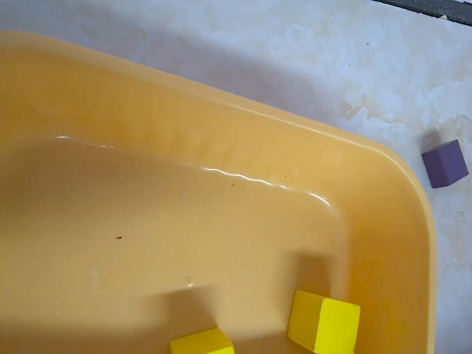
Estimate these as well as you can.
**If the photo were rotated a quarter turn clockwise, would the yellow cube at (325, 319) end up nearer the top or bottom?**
Bottom.

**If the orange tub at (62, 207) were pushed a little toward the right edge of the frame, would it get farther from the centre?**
No.

